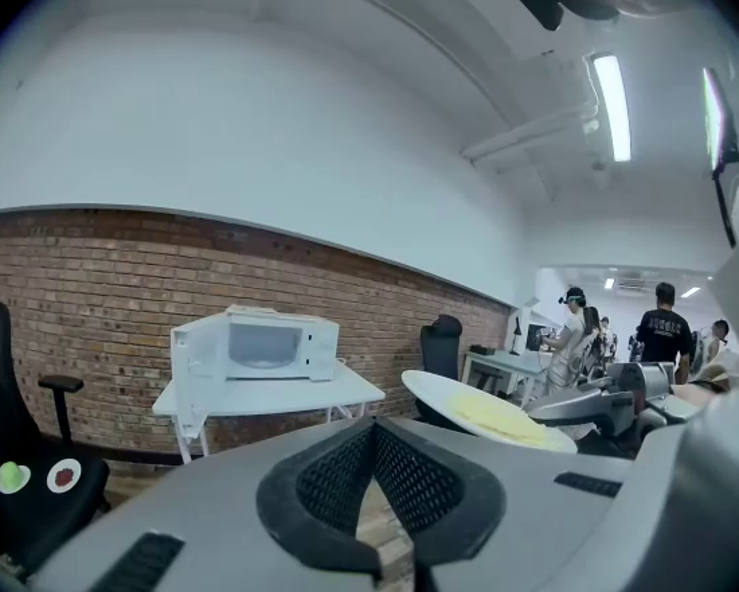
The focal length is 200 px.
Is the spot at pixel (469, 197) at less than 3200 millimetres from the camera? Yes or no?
Yes.

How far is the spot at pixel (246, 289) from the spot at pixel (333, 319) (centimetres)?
Approximately 54.9 centimetres.

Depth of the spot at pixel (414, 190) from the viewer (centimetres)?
144.5 centimetres.

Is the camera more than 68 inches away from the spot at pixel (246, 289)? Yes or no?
No.

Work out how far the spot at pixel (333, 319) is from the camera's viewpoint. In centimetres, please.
Its depth is about 128.3 centimetres.

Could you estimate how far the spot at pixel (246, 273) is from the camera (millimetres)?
1009 millimetres or so.

